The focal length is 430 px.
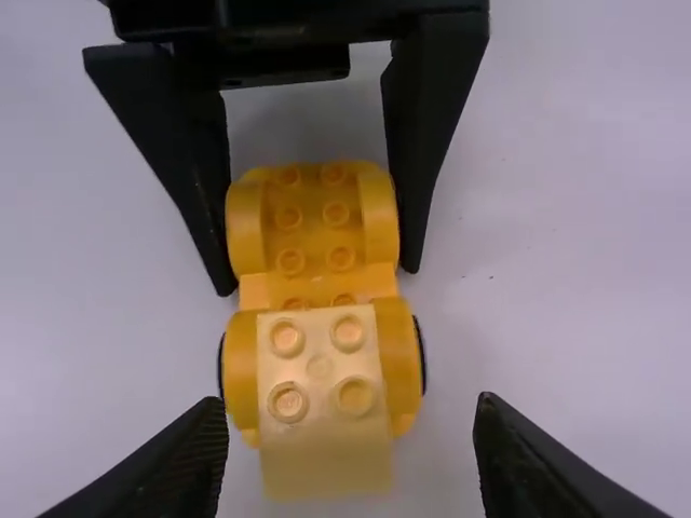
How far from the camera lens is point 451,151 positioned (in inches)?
7.17

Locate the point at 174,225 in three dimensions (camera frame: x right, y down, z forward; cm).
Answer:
(-6.9, -1.6, 16.9)

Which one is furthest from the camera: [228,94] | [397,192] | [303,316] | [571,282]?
[228,94]

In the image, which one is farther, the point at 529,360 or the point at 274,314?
the point at 529,360

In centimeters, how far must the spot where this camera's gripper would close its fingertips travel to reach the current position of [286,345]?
2.6

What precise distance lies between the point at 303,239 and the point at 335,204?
0.015 m

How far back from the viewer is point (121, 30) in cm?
10.4

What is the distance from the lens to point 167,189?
0.121 metres

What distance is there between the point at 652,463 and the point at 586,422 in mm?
23

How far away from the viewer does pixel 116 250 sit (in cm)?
16.5

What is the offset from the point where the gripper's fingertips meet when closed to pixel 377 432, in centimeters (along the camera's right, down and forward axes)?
(0.7, 0.8, 1.2)

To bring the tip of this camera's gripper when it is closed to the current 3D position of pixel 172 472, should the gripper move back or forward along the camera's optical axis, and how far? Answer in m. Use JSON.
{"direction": "back", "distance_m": 0.027}

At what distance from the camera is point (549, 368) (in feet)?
0.487

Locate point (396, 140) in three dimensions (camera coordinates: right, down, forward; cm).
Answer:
(1.7, -4.2, 14.3)

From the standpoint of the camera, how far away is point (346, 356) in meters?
0.110

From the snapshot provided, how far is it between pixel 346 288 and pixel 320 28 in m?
0.075

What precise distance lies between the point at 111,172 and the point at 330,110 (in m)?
0.098

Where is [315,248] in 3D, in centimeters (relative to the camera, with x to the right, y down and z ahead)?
(-1.0, -0.5, 14.0)

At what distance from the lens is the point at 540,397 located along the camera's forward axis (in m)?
0.145

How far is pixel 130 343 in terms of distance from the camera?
5.97 inches

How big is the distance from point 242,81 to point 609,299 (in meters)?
0.155

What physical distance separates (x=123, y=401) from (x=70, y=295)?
47 mm

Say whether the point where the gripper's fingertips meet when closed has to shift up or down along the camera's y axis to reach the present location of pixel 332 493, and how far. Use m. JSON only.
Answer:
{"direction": "down", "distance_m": 0.027}

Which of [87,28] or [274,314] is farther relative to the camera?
[87,28]

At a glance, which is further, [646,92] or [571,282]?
[646,92]

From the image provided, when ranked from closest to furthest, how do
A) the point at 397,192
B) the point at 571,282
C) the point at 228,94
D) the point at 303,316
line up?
the point at 303,316, the point at 397,192, the point at 571,282, the point at 228,94

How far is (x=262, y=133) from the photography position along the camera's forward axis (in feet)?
0.609
